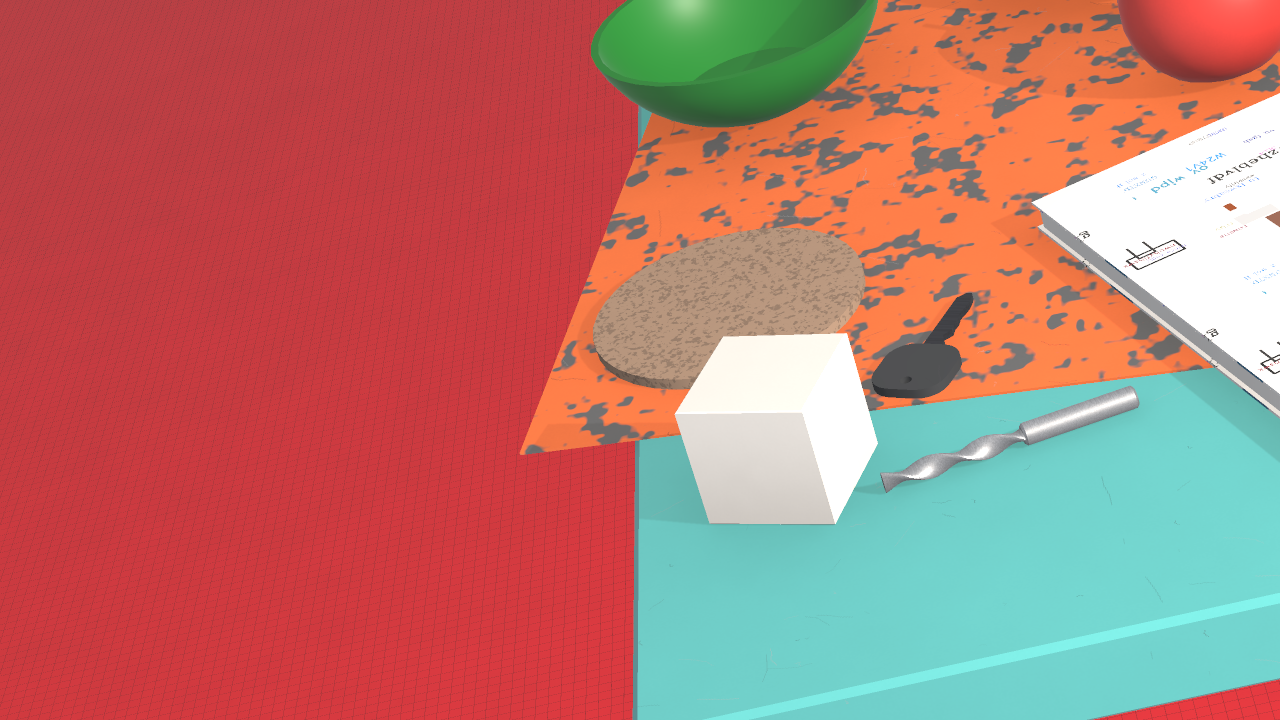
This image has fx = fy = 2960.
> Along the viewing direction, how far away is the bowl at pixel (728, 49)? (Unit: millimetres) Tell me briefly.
1185 millimeters or so.
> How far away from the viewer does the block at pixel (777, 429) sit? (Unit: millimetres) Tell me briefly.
Roughly 879 millimeters.
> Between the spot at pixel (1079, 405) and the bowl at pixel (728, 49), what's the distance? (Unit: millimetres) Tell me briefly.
Somewhere around 333 millimeters.
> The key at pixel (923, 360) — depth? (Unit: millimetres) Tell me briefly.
950 millimeters from the camera.
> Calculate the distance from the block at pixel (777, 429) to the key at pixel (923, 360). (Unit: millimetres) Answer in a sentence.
I get 89 millimeters.
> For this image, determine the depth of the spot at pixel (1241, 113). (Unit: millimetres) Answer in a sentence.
That's 1015 millimeters.
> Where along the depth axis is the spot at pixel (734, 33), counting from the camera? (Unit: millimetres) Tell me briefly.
Approximately 1187 millimeters.
